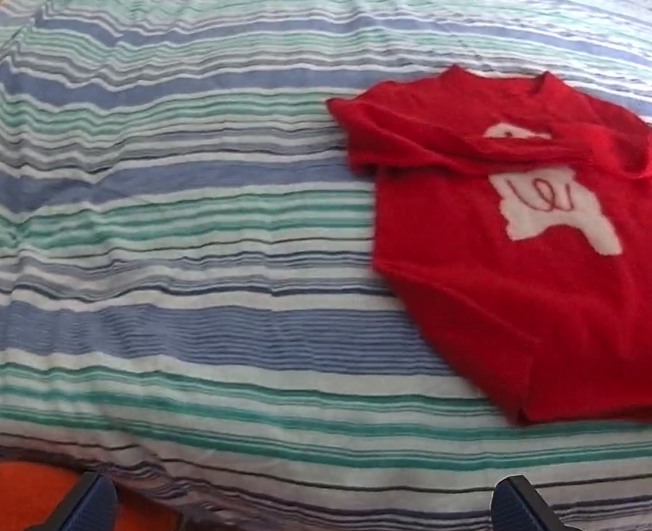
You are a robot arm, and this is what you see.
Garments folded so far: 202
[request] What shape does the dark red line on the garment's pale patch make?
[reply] It makes a loopy, curling squiggle.
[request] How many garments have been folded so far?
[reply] So far, 202 garments have been folded.
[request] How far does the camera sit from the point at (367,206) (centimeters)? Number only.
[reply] 40.8
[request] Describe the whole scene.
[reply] A red knitted top with a pale patch on its front lies on a striped cloth in blue, green and white. Something orange shows at the lower left, and two dark gripper tips poke in along the bottom edge.
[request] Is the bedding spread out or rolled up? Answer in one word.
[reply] Spread
